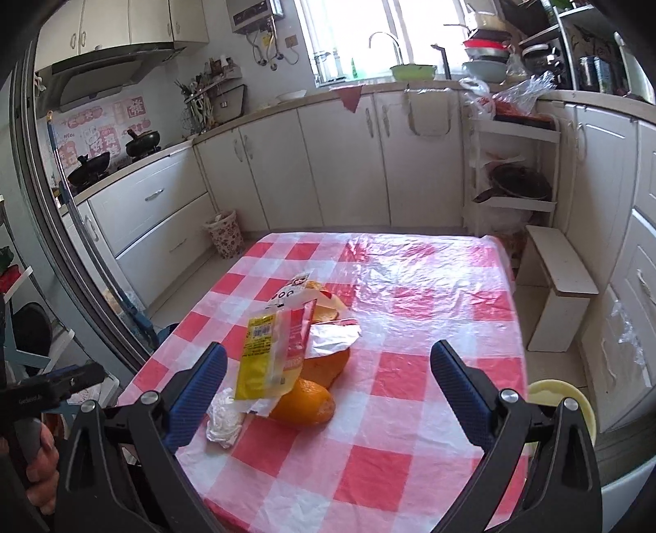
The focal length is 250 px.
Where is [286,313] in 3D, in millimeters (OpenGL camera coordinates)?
(-46, -42, -271)

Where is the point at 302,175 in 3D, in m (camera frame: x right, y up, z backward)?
(-0.134, 0.523, -1.242)

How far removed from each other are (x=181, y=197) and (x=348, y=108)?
106.5 centimetres

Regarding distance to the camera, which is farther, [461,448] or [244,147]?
[244,147]

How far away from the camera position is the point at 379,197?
1.176 meters

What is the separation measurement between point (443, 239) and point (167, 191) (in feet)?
4.653

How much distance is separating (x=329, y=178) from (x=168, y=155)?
0.958 m

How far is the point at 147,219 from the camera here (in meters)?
1.077

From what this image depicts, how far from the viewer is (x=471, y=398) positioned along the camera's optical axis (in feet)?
0.226

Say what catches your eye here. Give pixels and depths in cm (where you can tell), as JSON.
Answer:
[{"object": "patterned wastebasket", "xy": [224, 233], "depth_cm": 142.7}, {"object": "pale yellow bin", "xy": [546, 391]}, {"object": "red-and-clear wrapper", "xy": [295, 340]}]

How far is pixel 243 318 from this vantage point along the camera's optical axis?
1.202 ft

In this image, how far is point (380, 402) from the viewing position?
22.4 centimetres

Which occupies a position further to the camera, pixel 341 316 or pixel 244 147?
pixel 244 147

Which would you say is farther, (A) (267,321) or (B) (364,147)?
(B) (364,147)

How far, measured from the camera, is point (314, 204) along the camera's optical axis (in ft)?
4.361

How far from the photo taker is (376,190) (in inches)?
45.71

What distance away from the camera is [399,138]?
3.152ft

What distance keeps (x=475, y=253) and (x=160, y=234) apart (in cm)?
143.8
